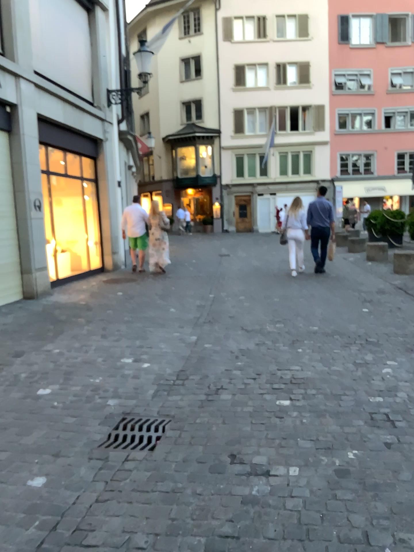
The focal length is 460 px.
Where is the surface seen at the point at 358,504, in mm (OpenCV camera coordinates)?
(690, 1066, 2107)

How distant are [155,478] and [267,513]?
0.64 meters

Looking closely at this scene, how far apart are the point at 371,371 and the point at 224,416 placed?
1.40m

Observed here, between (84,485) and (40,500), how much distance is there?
0.22m

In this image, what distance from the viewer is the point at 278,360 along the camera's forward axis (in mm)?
4215

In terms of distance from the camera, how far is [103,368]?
13.7 ft

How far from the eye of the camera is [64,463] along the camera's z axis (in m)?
2.61

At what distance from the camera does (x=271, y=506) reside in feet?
6.97

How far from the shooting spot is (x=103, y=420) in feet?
10.4

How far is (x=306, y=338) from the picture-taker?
4.82 m

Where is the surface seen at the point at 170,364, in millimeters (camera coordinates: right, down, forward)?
(-330, 873, 4285)

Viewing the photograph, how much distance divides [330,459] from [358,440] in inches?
11.4

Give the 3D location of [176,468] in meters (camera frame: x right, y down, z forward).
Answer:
(-0.16, 1.07, 2.52)

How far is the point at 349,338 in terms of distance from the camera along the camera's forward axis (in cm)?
473

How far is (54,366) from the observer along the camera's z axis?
13.8 ft

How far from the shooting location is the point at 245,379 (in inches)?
149
